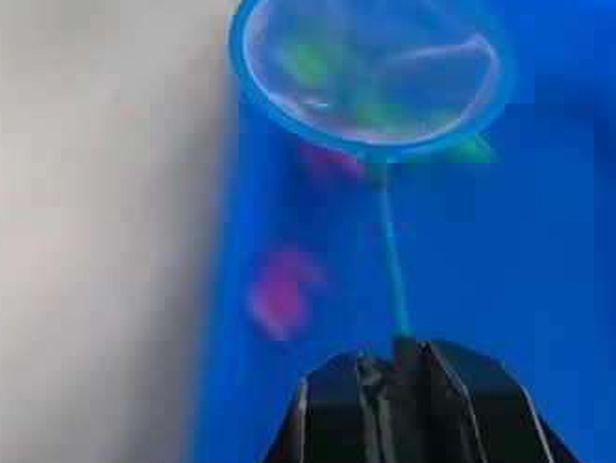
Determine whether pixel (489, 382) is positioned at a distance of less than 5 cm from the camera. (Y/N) N.
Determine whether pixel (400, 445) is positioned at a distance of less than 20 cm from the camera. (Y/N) Y.
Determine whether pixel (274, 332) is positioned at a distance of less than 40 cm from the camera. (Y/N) Y.
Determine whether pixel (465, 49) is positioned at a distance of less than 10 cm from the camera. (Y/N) N.
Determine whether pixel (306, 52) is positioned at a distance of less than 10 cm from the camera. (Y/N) N.
